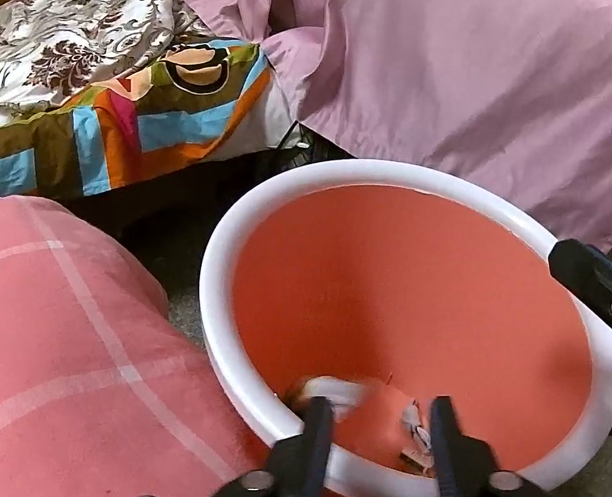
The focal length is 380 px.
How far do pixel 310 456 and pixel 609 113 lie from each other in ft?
1.51

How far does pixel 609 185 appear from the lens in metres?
0.34

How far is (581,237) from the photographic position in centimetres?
39.9

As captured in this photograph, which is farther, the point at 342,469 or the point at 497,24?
the point at 497,24

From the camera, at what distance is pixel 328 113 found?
0.63 metres

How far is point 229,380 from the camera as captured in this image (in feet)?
0.51

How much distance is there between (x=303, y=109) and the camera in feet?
2.11

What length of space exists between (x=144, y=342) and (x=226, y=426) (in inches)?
2.36

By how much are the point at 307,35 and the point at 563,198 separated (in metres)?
0.50

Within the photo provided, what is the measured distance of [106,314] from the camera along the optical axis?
0.562 ft

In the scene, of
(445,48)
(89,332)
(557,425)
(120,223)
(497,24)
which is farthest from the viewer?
(120,223)

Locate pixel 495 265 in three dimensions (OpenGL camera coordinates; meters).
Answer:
(0.166, -0.012, -0.307)

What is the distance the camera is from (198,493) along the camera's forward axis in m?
0.11

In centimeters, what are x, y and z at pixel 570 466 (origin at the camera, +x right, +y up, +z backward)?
(12.8, -10.6, -13.2)

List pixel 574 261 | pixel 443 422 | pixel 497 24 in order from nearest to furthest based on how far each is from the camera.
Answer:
pixel 443 422 → pixel 574 261 → pixel 497 24

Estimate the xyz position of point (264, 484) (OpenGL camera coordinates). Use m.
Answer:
(-0.011, -0.050, -0.071)

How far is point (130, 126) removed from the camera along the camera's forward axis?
536mm

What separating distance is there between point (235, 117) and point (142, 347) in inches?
21.56

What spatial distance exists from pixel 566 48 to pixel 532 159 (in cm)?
15.5

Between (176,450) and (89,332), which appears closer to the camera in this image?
(176,450)

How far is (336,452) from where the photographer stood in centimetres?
13.4

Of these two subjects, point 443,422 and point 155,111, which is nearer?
point 443,422

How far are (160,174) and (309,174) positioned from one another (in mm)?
407
